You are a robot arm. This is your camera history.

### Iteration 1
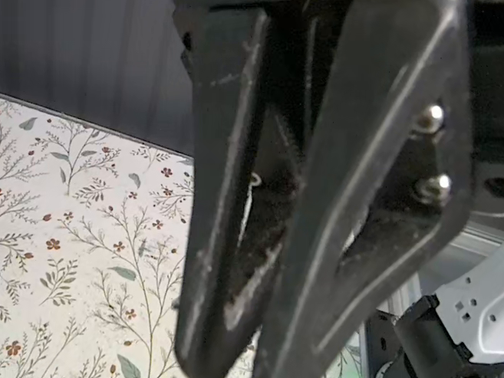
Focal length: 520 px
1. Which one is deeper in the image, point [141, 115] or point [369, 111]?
point [141, 115]
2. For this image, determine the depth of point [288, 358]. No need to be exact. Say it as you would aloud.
ten centimetres
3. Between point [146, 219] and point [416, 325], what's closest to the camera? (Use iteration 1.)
point [416, 325]
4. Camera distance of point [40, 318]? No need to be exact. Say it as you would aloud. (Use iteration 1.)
fifty-three centimetres

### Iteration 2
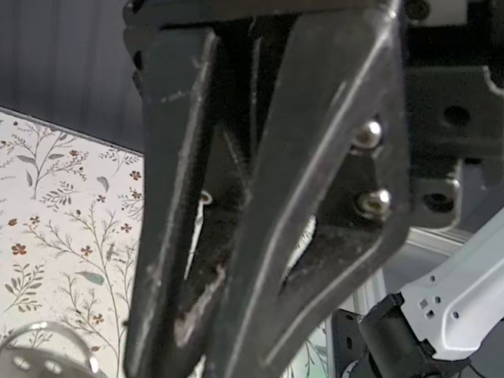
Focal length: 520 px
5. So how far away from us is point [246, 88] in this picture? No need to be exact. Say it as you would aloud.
fourteen centimetres

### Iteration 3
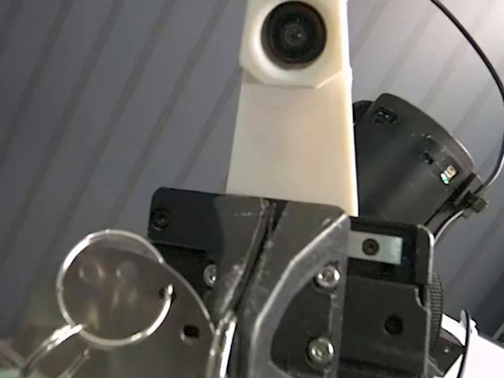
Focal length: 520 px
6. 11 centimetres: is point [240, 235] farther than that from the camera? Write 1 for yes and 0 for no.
1
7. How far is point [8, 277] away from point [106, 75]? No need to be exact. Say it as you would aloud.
thirty-one centimetres
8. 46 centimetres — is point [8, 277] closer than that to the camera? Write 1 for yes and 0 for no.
0

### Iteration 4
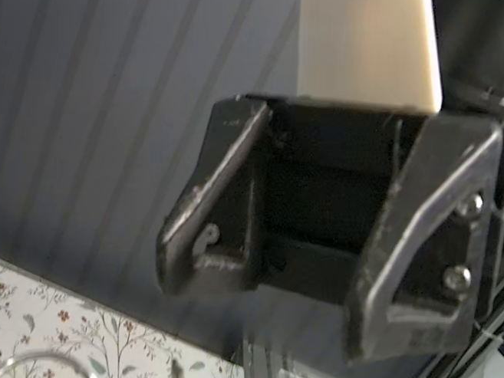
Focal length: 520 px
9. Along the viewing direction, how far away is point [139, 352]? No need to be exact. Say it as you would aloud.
seventy-two centimetres
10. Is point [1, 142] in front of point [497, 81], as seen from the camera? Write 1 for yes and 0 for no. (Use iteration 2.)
0
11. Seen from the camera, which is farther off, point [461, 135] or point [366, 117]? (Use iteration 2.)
point [461, 135]
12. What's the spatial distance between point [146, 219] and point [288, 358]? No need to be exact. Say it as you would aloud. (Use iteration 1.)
fifty-eight centimetres
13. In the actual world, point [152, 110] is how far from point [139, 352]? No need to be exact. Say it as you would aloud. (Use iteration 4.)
thirty-one centimetres
